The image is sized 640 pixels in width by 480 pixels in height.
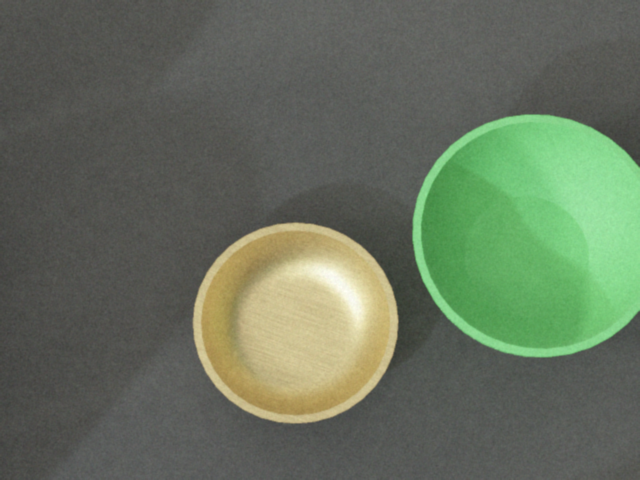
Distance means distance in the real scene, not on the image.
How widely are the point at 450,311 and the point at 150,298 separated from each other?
0.124 metres

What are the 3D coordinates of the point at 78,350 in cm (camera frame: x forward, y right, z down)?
(71.8, -9.6, 4.4)

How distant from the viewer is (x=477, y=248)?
0.726m

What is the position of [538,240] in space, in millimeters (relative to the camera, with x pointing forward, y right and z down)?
(727, 88, 0)

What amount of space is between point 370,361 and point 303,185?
0.266 feet

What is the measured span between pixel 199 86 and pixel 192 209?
2.09 inches

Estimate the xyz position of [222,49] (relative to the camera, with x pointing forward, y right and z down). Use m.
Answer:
(0.751, -0.041, -0.079)

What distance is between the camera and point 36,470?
0.705 meters

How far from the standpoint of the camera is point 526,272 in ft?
2.374

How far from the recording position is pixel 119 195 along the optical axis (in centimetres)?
73.4

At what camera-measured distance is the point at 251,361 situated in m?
0.713

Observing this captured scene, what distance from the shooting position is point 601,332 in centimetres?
68.2

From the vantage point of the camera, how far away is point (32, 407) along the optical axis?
28.01 inches

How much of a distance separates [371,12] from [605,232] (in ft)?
0.444

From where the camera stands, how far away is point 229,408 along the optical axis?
712mm

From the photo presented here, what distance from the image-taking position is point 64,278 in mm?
725

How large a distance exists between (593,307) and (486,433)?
0.065 meters

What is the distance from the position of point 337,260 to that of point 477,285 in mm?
57
